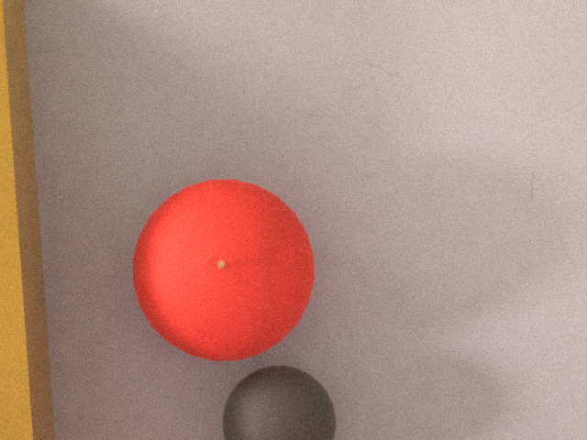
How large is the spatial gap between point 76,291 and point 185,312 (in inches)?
2.88

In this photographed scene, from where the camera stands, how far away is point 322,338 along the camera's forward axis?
85.3cm

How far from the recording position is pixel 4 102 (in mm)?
784

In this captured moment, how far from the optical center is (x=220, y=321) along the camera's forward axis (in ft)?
2.611

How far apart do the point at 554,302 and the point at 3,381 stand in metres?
0.219

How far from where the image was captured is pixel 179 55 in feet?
2.826

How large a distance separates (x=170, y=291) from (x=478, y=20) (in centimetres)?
17.0

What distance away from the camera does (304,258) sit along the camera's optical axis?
0.809 m

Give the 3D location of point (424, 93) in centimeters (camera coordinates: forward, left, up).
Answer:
(86.1, -5.1, 4.9)

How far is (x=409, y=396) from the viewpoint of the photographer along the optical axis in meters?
0.852

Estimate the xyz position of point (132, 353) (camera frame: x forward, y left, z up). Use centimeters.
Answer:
(85.2, 6.2, -5.1)

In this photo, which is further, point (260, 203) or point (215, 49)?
point (215, 49)

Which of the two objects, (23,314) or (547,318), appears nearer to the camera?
(23,314)

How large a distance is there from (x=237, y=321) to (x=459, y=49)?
14.9 centimetres

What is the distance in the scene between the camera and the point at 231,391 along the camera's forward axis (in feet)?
2.713

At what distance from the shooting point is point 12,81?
0.799 metres
